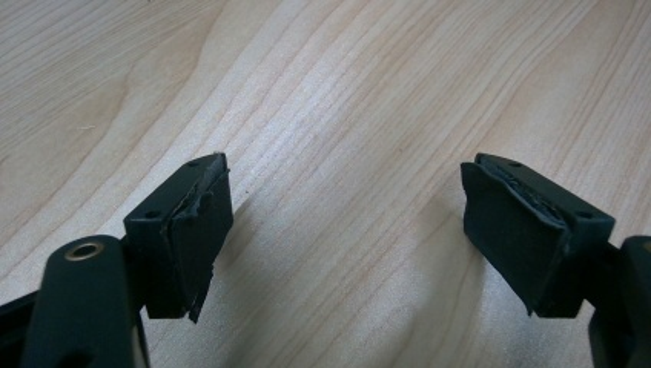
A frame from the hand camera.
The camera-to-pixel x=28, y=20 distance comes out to 140 mm.
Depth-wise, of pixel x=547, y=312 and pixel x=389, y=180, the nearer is pixel x=547, y=312.
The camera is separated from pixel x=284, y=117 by 119 mm.
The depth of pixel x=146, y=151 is 113 mm.
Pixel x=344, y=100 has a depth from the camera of 122 mm.
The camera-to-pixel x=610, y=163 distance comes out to 111 mm.
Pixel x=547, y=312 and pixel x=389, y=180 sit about 55 mm from each other.
